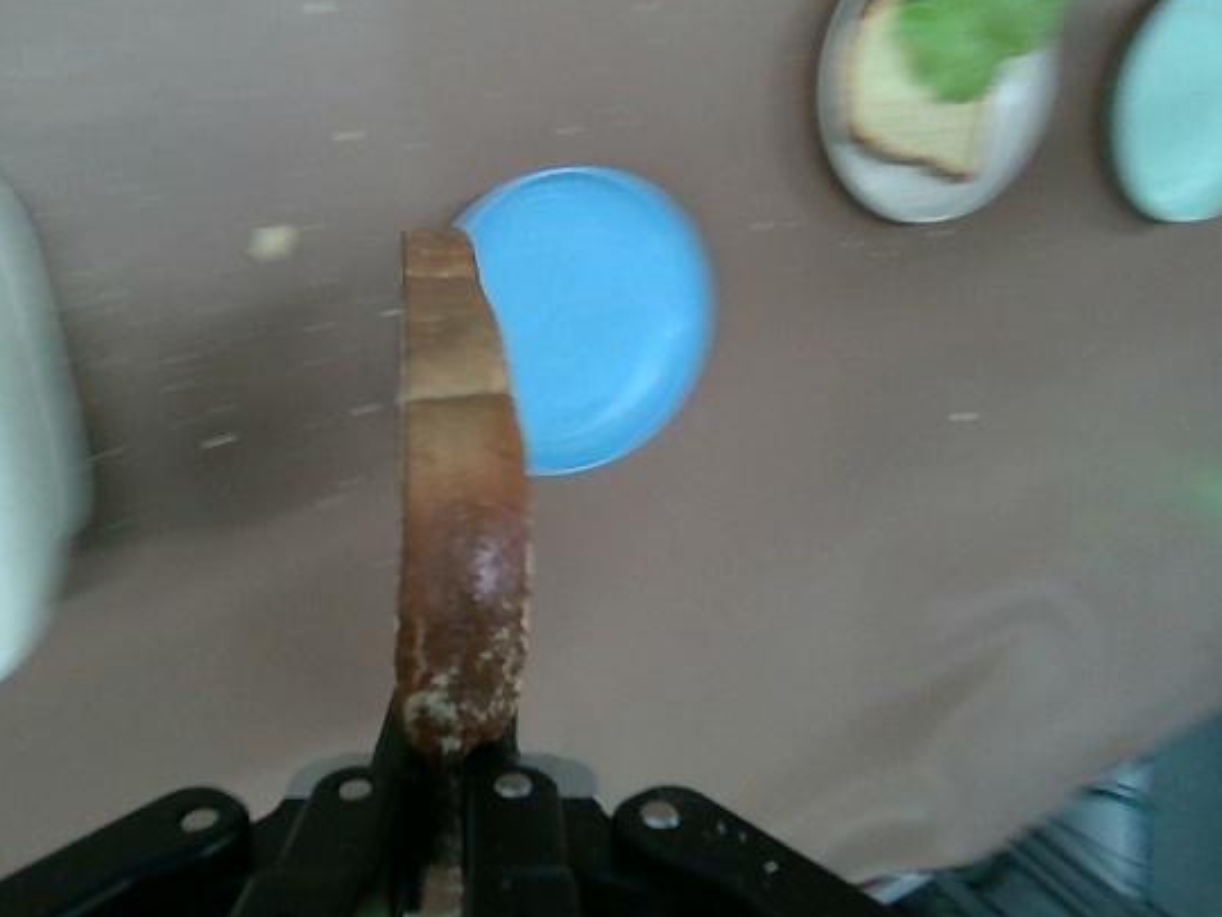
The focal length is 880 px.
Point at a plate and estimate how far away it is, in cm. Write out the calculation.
Position in the image: (596, 272)
Edge pixels: (562, 168), (640, 442)
Span in pixels = √((640 − 562)² + (442 − 168)²) = 285 px
Real span ≈ 19.4 cm
Distance = focal length × real span / span in pixels = 880 × 19.4 / 285 = 59.9 cm
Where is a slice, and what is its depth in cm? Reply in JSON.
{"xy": [897, 116], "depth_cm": 62.6}
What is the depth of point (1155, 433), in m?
0.843
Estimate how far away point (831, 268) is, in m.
0.656
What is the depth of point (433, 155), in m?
0.529
